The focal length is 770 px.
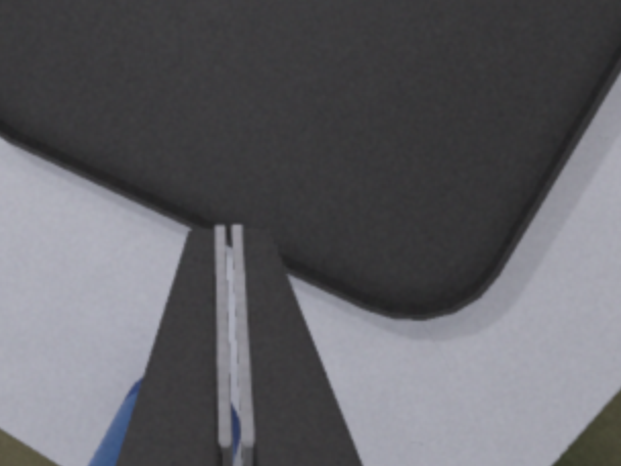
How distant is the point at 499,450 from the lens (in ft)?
1.331

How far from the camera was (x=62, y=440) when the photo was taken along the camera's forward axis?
1.453 ft

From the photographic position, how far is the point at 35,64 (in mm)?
346

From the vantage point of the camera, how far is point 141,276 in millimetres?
391

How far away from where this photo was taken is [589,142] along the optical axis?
0.336 metres

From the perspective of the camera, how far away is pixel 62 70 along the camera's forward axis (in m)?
0.346

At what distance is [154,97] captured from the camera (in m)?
0.346

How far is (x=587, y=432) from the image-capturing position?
1.435 m
